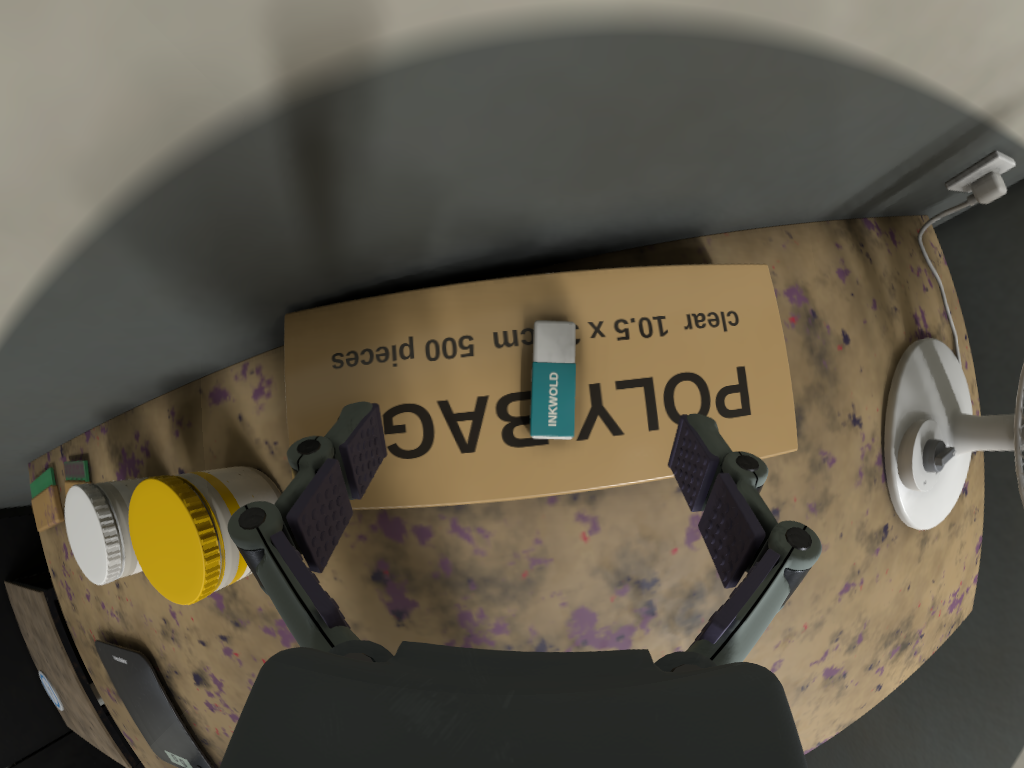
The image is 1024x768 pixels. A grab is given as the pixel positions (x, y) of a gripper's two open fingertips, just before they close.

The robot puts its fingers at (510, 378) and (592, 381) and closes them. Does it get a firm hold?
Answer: Yes

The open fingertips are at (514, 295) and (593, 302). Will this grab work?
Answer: No

